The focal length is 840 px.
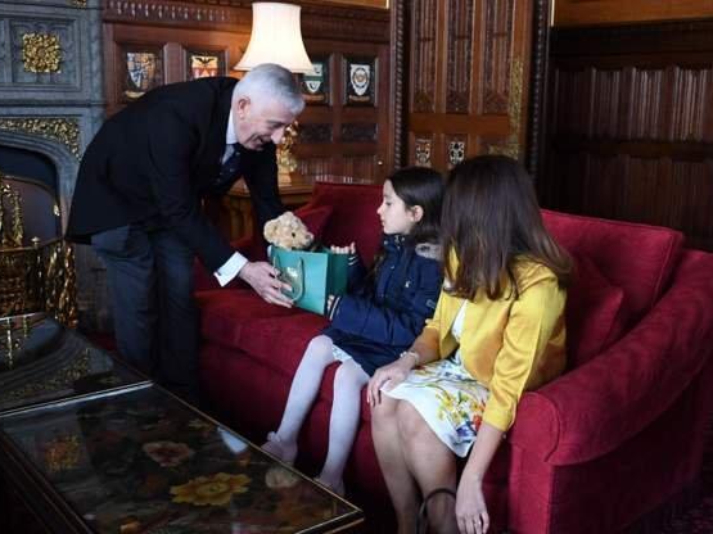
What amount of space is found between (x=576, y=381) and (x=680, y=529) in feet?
2.66

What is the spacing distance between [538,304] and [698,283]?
667 millimetres

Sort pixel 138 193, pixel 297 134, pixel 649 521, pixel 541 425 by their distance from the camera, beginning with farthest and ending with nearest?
pixel 297 134 > pixel 138 193 > pixel 649 521 > pixel 541 425

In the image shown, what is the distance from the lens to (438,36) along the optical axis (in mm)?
5285

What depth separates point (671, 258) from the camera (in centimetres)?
232

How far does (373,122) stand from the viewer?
5.42 m

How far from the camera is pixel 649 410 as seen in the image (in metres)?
1.99

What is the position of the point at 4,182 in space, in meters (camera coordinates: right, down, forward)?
(-1.72, -0.41, 4.12)

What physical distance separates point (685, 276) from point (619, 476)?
0.64 meters

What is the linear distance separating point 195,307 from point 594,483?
163cm

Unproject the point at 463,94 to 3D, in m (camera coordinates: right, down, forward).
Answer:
(0.66, -1.07, 5.20)

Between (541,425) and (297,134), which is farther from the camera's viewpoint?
(297,134)

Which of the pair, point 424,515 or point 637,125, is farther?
point 637,125

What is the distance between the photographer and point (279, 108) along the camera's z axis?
96.9 inches

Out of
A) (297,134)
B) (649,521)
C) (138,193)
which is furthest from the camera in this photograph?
(297,134)

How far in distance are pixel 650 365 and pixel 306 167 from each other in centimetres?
344

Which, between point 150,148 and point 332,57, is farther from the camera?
point 332,57

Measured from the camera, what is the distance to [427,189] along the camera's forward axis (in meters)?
2.43

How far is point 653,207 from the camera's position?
5826 mm

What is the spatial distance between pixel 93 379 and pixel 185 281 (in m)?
0.71

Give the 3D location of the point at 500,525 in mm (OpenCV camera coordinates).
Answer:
(346, 622, 2013)

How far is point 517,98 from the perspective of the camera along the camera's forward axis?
16.0 ft

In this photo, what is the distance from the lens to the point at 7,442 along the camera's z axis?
1.87 meters
